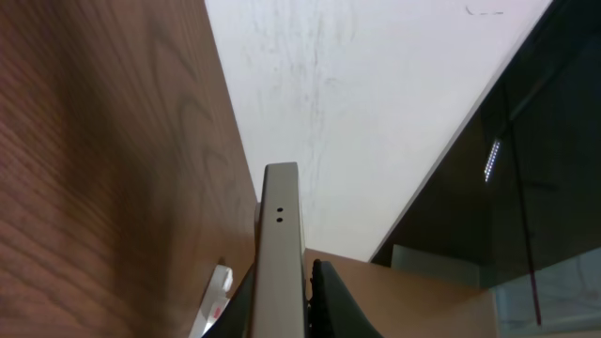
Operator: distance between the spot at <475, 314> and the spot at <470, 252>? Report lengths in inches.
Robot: 7.2 in.
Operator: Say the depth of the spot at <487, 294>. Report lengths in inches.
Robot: 37.8 in.
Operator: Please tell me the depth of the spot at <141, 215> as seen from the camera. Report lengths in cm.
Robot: 34.0 cm.
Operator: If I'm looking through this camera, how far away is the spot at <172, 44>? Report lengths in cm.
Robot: 32.8 cm.
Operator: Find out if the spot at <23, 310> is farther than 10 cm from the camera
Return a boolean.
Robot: True
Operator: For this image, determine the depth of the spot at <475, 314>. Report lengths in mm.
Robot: 922 mm.
